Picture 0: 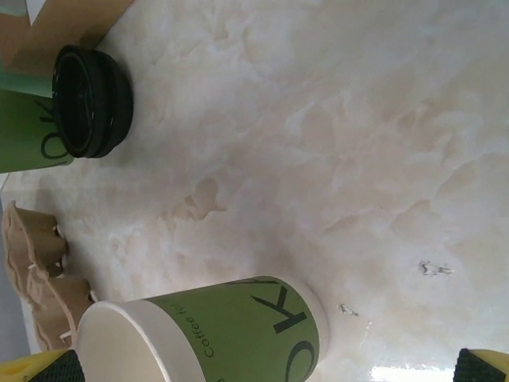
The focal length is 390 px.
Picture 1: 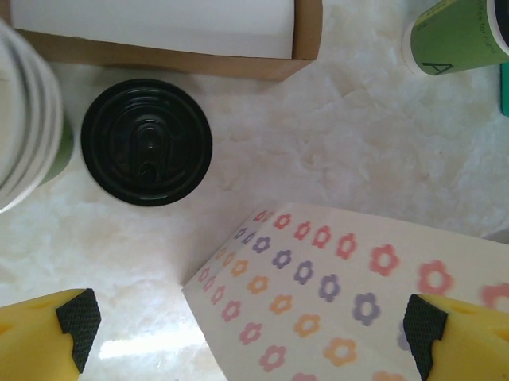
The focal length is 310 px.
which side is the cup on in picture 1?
right

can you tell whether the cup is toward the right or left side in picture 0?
left

